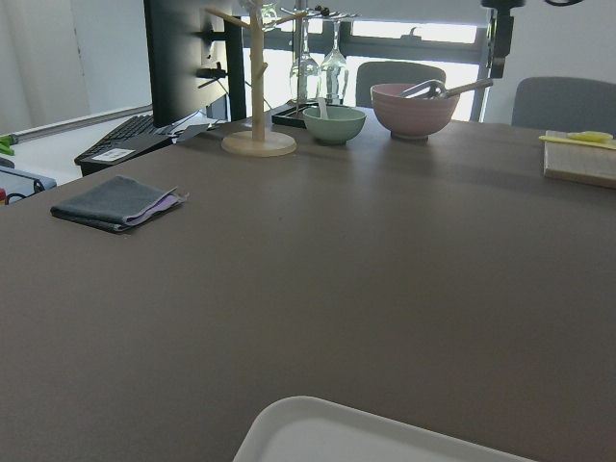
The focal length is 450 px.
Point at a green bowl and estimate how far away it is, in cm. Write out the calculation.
Position in the image: (343, 125)
Edges: (306, 125), (363, 125)
Size in the image = 363 − 306 = 57 px
Real size ≈ 11.7 cm
Depth = focal length × real size / size in the image = 450 × 11.7 / 57 = 92.4 cm
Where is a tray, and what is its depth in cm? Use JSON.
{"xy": [298, 428], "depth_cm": 29.9}
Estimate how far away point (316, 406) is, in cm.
30.8
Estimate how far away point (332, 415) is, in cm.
30.5
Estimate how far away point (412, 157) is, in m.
0.874
